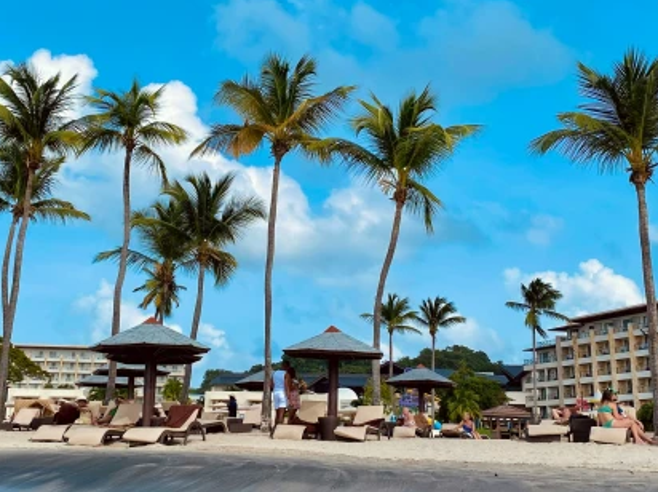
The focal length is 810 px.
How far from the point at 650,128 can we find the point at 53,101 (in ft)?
55.2

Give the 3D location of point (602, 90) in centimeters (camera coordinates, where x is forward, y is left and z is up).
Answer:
(2001, -655, 376)

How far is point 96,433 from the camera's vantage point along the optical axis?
51.5 feet

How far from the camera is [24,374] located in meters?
73.3

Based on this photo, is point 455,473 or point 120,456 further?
point 120,456

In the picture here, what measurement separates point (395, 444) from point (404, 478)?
626 cm

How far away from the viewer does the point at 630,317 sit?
7657 centimetres

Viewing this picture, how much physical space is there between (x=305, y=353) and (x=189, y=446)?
322cm

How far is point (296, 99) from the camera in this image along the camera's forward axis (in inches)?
950

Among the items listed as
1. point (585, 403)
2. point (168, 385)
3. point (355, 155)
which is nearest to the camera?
point (355, 155)

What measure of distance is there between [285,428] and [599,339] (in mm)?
67606

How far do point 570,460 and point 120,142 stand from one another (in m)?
19.2

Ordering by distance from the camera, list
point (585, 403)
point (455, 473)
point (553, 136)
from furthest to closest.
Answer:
point (585, 403) > point (553, 136) > point (455, 473)

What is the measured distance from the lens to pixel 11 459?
497 inches

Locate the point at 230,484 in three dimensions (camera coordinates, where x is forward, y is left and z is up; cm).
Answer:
(991, 122, -293)

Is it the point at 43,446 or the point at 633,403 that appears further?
the point at 633,403

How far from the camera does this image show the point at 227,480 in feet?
33.4

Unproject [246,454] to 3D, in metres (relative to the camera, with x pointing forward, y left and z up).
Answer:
(13.38, 1.38, -3.45)

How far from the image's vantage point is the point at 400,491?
9.21 m

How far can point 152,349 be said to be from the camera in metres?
16.1

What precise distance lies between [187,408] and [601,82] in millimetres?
12407

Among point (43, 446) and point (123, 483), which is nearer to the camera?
point (123, 483)

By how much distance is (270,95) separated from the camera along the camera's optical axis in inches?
948
